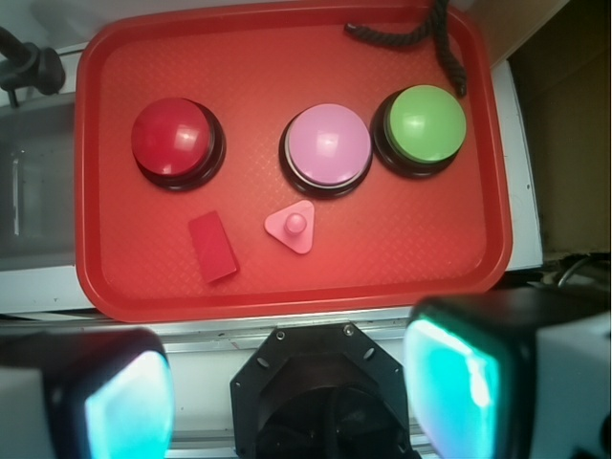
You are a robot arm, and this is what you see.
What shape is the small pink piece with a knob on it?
It is roughly a triangle with rounded corners.
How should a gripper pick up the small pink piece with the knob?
Pinch it gently by the raised knob in the middle and lift straight up.
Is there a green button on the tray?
Yes, there is a green button with a dark base on the tray.
Work out how far the larger red button seen at x=172, y=140 is from the green-topped button seen at x=425, y=124. I need it in inches.
About 8.8 in
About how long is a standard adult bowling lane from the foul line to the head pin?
It is 60 feet, or about 18.3 metres, long.
How far does the red wedge block seen at x=212, y=248 lie from the point of view of this shot, in inches?
About 11.4 in
From this vantage point, how far off is the red tray seen at x=382, y=259, in inches?
About 11.8 in
